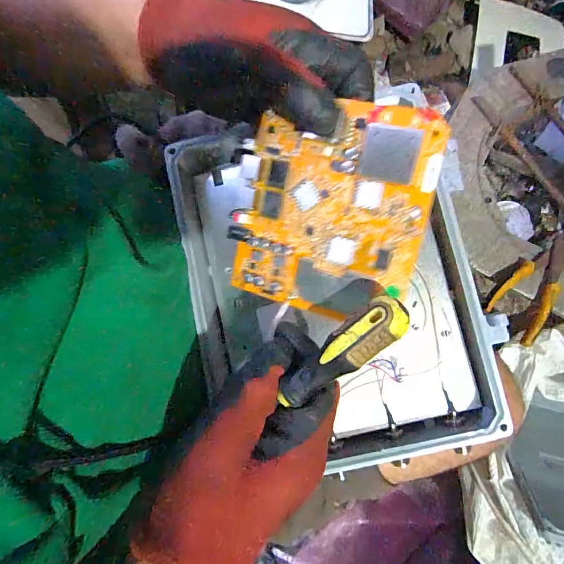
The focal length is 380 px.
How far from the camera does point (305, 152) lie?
235mm

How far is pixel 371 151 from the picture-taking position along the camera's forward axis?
21.6 cm

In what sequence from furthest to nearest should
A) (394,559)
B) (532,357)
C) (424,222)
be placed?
(394,559) → (532,357) → (424,222)

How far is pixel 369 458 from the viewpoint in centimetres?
27.4

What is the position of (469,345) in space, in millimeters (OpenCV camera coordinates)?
(151, 50, 284)

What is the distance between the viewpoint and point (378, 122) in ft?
0.70

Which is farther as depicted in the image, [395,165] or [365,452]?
[365,452]

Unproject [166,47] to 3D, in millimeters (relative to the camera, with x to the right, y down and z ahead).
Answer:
(-65, -138, 224)

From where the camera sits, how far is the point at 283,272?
25.5cm

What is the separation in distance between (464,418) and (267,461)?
17.0cm

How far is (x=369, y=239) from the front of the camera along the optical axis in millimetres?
224

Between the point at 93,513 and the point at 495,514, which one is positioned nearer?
the point at 93,513

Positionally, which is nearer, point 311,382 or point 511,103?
point 311,382

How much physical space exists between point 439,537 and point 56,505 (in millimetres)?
683

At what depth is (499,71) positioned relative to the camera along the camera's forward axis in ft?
1.69

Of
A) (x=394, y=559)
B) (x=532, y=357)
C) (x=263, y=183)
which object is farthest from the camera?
(x=394, y=559)

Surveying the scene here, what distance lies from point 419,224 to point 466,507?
522 mm

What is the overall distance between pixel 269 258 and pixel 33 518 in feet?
0.60

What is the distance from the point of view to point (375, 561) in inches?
25.41

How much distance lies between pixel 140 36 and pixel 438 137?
18.6cm

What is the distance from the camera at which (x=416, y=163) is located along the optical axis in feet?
0.67

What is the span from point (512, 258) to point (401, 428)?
1.061 ft

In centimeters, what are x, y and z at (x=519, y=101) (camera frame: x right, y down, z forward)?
(36.0, -27.3, 51.3)
